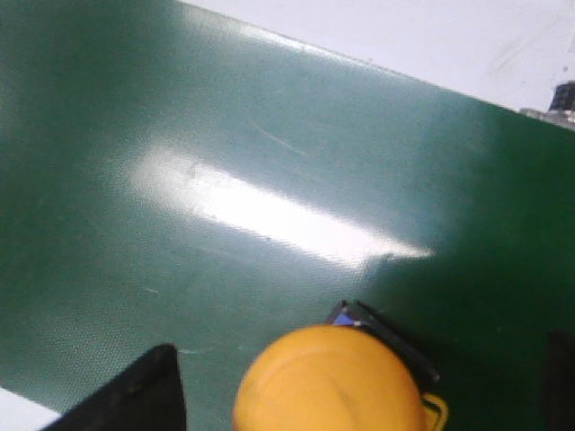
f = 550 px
Query: TCP to the yellow button located at (329, 418), side/vertical/depth components?
Result: Left by 0.008 m / down by 0.005 m / back by 0.005 m
